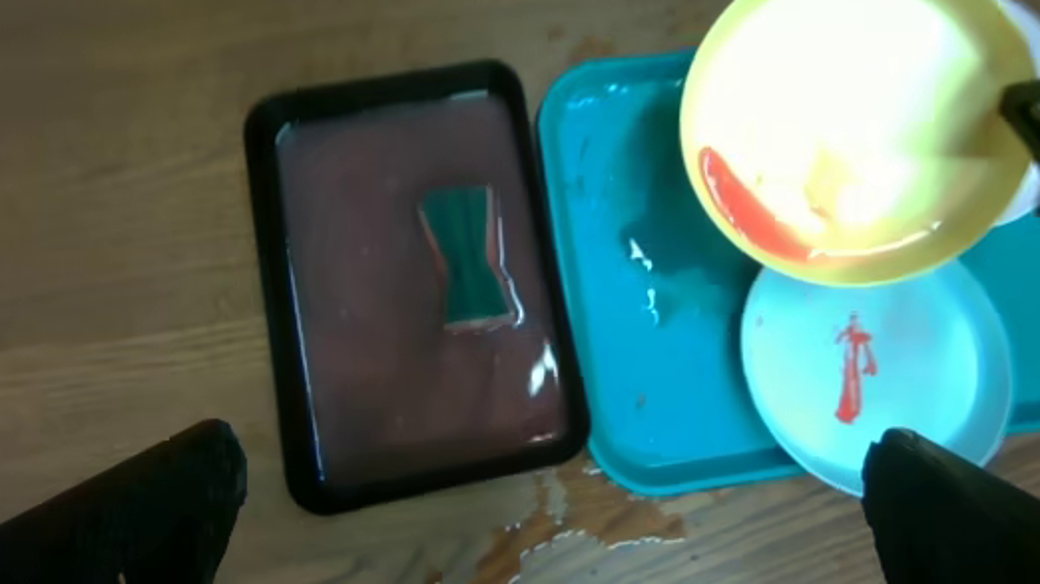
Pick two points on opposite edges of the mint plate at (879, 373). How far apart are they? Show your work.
Actual size ≈ 17.6 cm
Opposite edges: (751, 385), (1011, 374)
Size in pixels = √((1011 - 751)² + (385 - 374)²) = 260 px
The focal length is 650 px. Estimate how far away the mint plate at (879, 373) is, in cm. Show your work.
Distance from the camera = focal length × actual size / size in pixels = 650 × 17.6 / 260 = 44.0 cm
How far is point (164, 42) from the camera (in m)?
0.47
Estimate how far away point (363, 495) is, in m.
0.42
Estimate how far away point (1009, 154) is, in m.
0.34
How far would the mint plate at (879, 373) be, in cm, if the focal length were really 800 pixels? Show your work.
Distance from the camera = focal length × actual size / size in pixels = 800 × 17.6 / 260 = 54.2 cm
